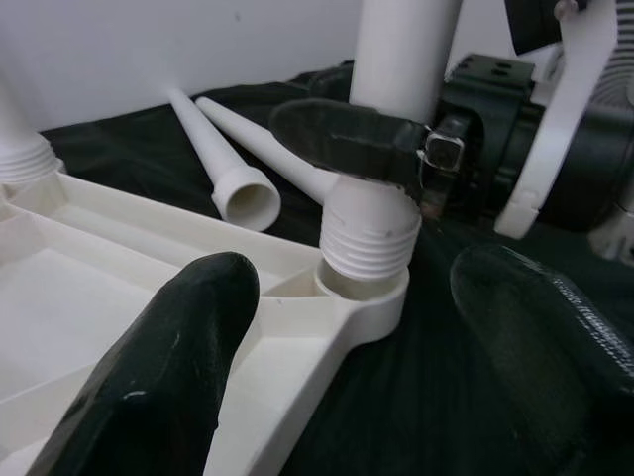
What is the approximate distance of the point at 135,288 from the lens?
28.0 cm

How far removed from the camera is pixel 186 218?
0.967ft

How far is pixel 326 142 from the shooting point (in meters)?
0.143

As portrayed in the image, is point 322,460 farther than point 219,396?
Yes

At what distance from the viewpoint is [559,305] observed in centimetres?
6.7

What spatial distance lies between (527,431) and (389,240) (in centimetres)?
14.4

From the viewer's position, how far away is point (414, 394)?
0.766 ft

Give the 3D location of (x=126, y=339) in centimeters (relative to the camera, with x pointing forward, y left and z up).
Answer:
(6.4, 3.1, -1.6)

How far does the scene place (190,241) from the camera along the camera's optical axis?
304 millimetres

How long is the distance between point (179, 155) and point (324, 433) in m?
0.389

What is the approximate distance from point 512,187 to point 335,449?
15.9cm

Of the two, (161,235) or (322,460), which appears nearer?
(322,460)

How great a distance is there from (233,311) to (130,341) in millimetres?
25

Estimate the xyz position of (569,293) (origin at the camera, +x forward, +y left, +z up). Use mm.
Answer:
(69, -43, -9)

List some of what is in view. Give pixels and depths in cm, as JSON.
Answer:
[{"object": "threaded collar", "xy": [369, 233], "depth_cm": 20.8}]

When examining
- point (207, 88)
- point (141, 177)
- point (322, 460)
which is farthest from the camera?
point (207, 88)

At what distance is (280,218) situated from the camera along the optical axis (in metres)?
0.375

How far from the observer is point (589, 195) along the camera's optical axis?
124 millimetres
